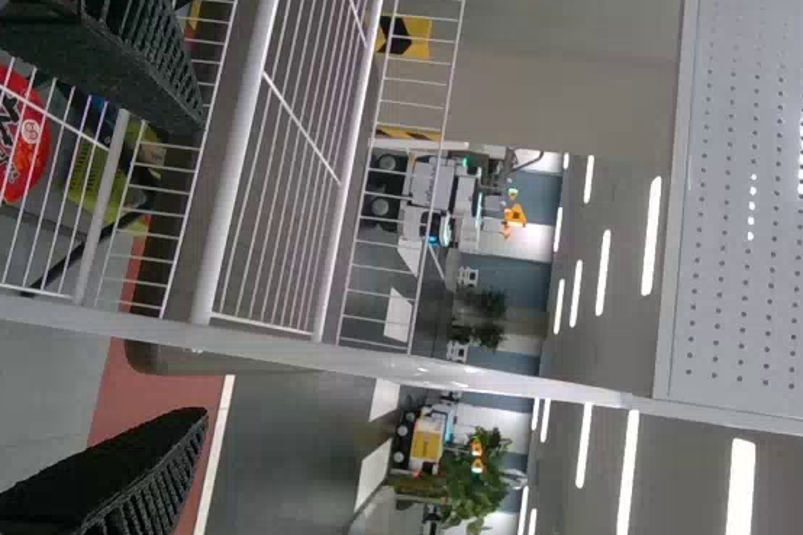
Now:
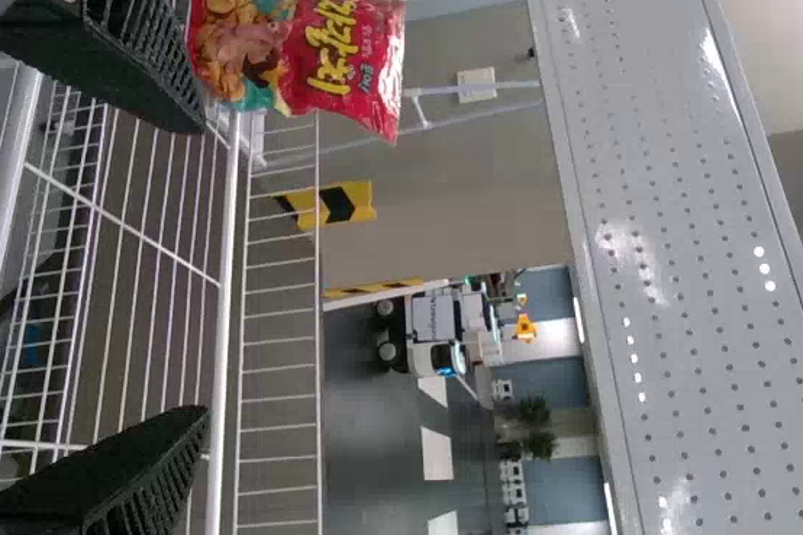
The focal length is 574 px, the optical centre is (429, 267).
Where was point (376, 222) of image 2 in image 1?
[427, 63]
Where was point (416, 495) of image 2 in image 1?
[370, 350]
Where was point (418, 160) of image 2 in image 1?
[484, 10]
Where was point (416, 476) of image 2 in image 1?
[377, 330]
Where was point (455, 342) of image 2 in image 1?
[447, 214]
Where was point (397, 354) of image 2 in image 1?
[389, 212]
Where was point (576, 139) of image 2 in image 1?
out of view
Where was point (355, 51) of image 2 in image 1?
out of view
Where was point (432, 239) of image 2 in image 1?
[472, 97]
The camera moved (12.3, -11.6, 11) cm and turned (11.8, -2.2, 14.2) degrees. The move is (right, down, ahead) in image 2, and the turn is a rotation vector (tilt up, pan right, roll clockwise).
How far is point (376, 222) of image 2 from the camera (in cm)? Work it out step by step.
Same point in image 1: (427, 63)
Lens distortion: small
Without the rotation = (427, 63) rotated by (-11.8, 2.2, -14.2) degrees = (415, 191)
Shift in x = 415 − 376 = 39 px
Pixels from centre = 415 − 429 = -14 px
Depth = (focal length × move right − pixels from centre × move ahead) ÷ shift = (574 × 12.3 − (-14) × 11) ÷ 39 = (7060.2 − (-154)) ÷ 39 = 7214.2 ÷ 39 = 185.0 cm
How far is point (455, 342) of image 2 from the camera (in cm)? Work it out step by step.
Same point in image 1: (447, 214)
Lens distortion: small
Without the rotation = (447, 214) rotated by (-11.8, 2.2, -14.2) degrees = (470, 326)
Shift in y = 326 − 342 = -16 px
Pixels from centre = 326 − 267 = 59 px
Depth = (focal length × move down − pixels from centre × move ahead) ÷ shift = (574 × (-11.6) − 59 × 11) ÷ (-16) = (-6658.4 − 649) ÷ (-16) = -7307.4 ÷ (-16) = 456.7 cm
